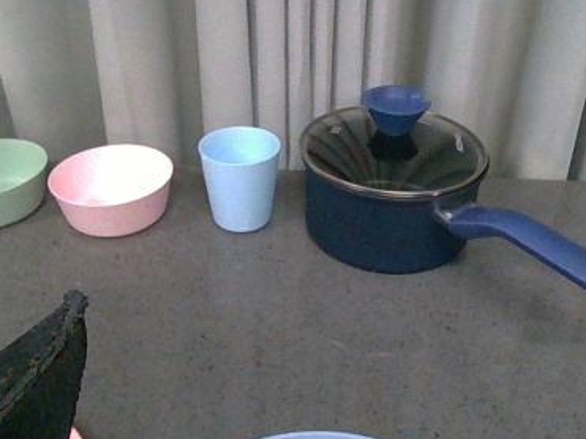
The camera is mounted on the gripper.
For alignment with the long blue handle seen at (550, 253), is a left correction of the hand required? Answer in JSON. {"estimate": false}
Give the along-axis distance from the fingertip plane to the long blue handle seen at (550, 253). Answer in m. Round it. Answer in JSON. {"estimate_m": 0.28}
